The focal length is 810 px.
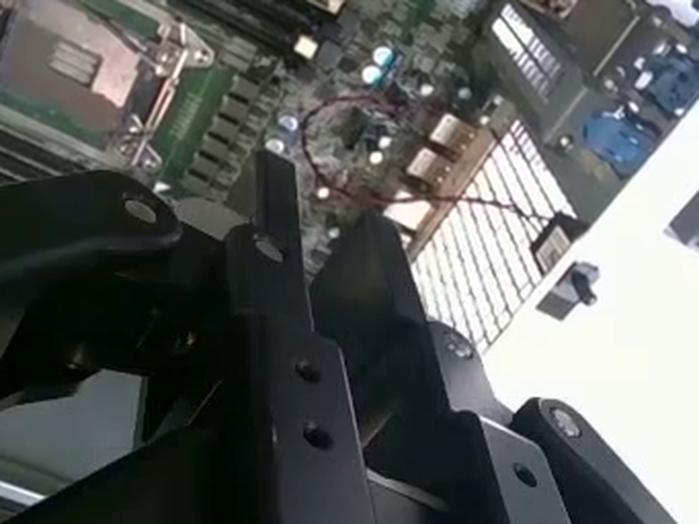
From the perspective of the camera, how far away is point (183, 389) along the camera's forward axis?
0.347 ft

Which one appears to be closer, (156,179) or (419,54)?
(419,54)

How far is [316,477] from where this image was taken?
76mm

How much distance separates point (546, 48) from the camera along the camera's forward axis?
271 millimetres

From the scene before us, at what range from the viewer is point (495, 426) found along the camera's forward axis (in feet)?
0.33

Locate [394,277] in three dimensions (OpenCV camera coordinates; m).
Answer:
(0.007, 0.002, 0.133)

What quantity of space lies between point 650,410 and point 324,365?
17.45 inches

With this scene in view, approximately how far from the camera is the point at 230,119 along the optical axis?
13.53 inches

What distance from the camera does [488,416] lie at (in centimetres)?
11.0

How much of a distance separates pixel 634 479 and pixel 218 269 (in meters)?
0.06

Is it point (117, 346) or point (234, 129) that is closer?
point (117, 346)

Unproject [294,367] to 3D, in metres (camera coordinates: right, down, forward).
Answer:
(-0.006, 0.012, 0.090)

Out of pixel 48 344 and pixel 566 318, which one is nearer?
pixel 48 344

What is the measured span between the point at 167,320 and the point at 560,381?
401mm

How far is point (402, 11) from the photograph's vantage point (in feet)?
1.08

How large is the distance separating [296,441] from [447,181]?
278mm

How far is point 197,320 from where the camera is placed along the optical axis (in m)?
0.11

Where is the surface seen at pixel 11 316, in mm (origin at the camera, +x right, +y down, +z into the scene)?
(-38, 6, 89)

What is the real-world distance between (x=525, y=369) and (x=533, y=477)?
151 mm

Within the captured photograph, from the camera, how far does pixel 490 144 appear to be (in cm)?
32.7

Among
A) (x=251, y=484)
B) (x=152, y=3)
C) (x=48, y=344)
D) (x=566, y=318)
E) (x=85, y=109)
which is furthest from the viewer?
(x=85, y=109)

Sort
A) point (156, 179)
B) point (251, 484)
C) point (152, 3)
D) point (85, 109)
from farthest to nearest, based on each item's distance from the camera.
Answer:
point (156, 179) > point (85, 109) > point (152, 3) > point (251, 484)

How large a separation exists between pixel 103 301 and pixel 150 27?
0.25m
